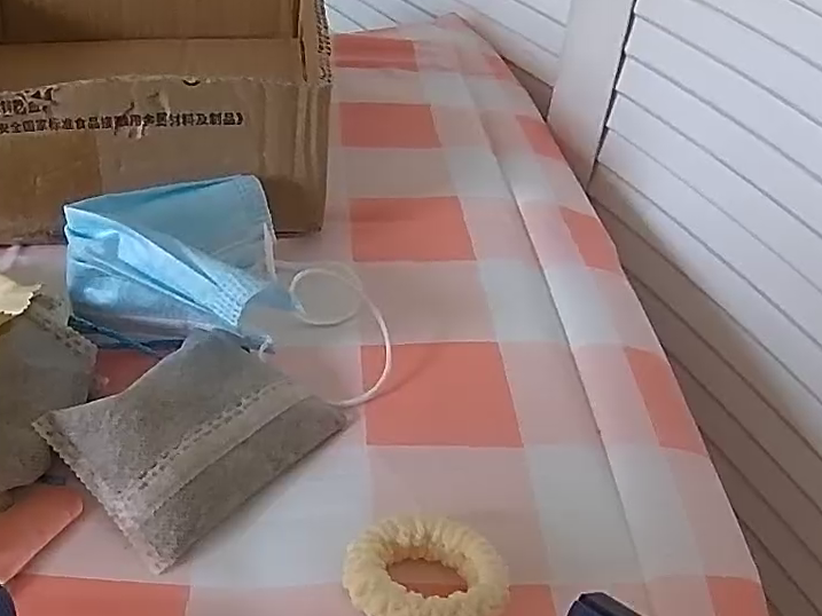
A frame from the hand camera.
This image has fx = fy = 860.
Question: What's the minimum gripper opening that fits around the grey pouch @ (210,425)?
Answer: 5.2 cm

